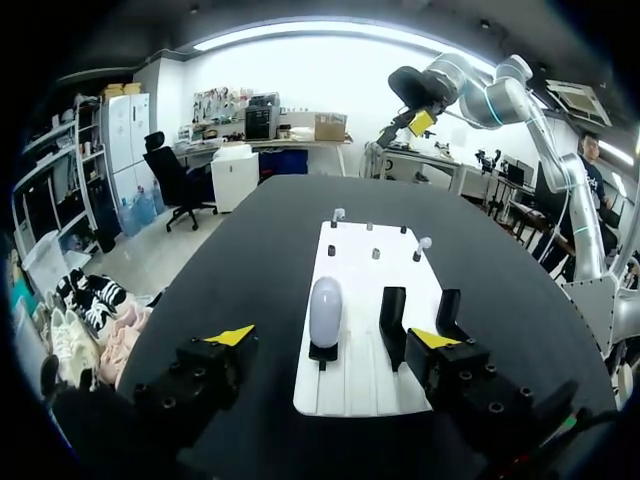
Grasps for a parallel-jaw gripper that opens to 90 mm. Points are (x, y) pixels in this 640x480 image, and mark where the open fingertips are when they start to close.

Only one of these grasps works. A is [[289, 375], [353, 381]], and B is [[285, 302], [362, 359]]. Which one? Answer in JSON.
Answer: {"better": "B", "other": "misses"}

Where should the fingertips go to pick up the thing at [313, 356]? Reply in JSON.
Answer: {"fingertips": [[296, 323], [353, 327]]}

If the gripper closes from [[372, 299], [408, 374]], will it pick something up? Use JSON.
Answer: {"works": true}

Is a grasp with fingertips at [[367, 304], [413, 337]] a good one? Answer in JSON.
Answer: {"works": true}

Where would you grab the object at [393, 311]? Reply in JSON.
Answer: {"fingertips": [[361, 322], [416, 327]]}

